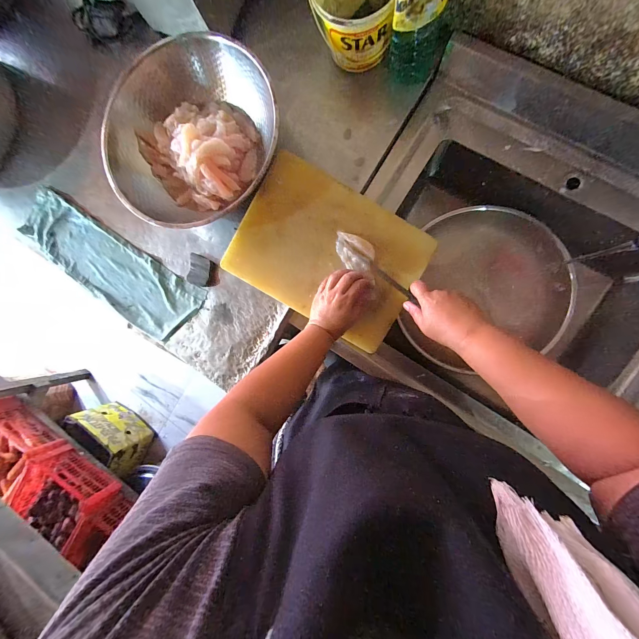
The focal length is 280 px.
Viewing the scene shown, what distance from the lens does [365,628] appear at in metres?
0.14

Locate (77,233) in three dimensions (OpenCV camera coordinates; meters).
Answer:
(-0.590, -0.209, 0.693)

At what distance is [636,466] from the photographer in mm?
266

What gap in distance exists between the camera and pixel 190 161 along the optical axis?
537 mm

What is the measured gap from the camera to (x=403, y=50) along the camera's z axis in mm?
497

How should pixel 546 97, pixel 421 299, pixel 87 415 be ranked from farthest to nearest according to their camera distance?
pixel 87 415 → pixel 546 97 → pixel 421 299

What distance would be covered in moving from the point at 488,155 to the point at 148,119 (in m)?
0.69

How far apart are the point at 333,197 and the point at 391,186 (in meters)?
0.12

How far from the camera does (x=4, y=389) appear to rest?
3.950ft

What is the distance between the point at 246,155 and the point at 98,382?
1669 millimetres

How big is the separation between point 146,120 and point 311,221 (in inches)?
16.06

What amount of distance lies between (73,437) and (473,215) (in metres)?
1.75

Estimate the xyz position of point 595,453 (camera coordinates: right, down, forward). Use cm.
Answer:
(28.2, 13.7, 29.1)

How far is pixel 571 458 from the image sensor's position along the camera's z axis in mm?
313

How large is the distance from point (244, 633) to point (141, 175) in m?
0.73

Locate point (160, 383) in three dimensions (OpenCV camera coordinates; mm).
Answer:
(-876, 353, 1566)

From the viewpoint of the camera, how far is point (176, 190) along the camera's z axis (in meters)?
0.63

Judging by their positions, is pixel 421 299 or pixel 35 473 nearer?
pixel 421 299

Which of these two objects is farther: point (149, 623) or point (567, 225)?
point (567, 225)

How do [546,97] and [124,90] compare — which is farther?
[124,90]

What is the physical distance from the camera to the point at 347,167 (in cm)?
58.2

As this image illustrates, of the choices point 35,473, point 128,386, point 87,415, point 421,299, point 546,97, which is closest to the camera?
point 421,299

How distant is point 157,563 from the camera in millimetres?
169
